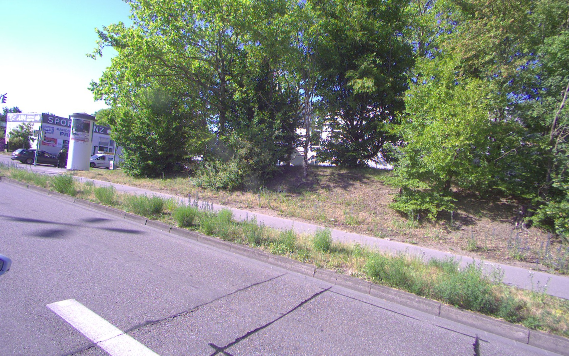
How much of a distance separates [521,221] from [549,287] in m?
3.85

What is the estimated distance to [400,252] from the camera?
281 inches

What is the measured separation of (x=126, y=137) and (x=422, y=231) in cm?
1632

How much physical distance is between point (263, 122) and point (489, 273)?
49.1 feet

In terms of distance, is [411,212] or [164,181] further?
[164,181]

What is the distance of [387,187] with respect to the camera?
12466 mm

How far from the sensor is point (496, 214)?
31.4ft

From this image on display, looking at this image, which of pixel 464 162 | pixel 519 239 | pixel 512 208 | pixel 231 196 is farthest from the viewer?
pixel 231 196

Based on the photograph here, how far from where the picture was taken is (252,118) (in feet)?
56.4

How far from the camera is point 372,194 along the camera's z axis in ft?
39.6

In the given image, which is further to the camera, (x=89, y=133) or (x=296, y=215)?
(x=89, y=133)

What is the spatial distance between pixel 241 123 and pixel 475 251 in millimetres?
11274

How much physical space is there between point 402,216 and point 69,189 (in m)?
11.9

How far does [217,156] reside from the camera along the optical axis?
1530cm

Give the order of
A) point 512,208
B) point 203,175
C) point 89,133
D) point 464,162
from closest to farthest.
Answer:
point 464,162
point 512,208
point 203,175
point 89,133

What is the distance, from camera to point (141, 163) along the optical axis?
1711 cm

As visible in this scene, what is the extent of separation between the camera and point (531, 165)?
8.54 metres

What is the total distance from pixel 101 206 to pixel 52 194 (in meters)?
3.30

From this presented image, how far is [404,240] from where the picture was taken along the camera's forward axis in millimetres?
8562

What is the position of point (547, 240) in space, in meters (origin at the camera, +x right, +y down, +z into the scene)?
(7.23, 1.45, 8.09)

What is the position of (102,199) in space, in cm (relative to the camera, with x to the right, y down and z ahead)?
(-586, 40, 936)

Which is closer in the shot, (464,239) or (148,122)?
(464,239)

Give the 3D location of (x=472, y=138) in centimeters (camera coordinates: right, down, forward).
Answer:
(560, -136, 877)
